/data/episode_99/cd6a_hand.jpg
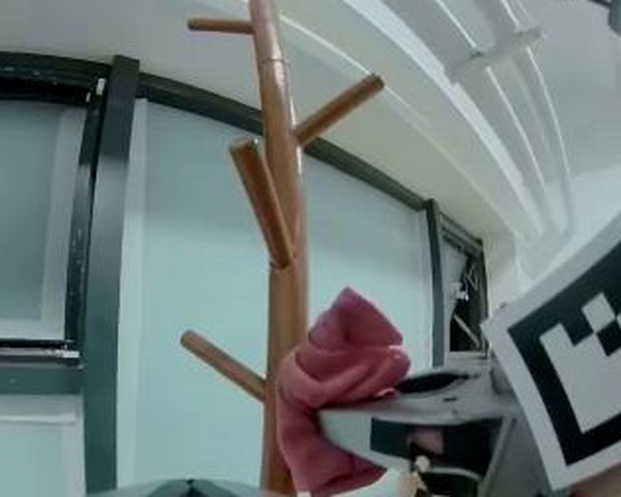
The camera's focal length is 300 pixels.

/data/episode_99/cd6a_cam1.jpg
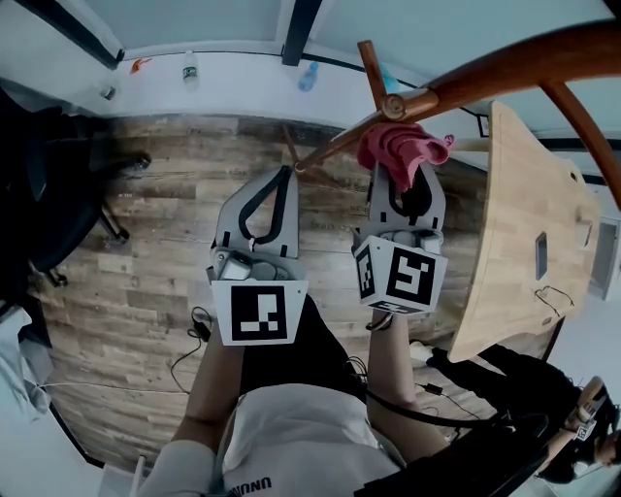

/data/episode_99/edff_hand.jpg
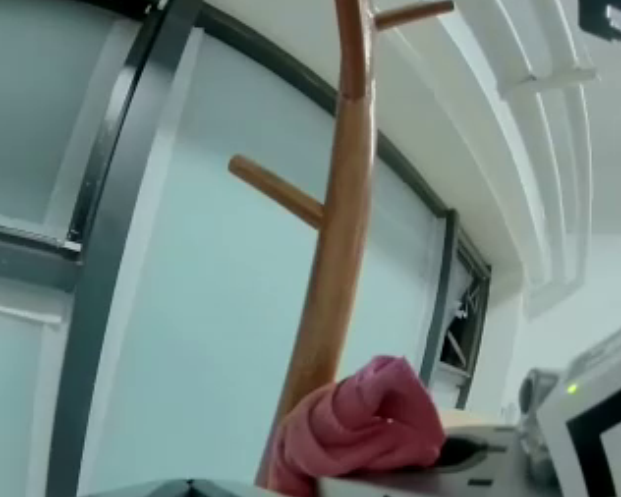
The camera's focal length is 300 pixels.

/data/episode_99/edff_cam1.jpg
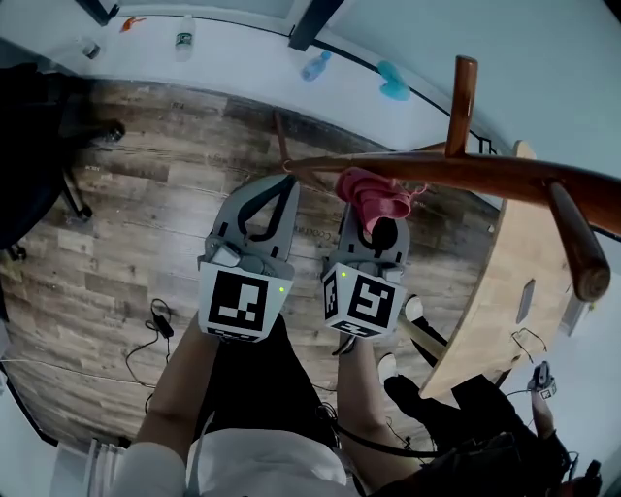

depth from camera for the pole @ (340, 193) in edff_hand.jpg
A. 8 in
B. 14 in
A
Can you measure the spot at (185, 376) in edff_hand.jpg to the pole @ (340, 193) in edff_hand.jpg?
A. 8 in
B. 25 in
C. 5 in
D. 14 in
B
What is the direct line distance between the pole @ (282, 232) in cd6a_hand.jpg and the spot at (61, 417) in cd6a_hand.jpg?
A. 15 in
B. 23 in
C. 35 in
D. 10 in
B
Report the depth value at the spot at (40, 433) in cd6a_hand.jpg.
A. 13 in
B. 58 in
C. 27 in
A
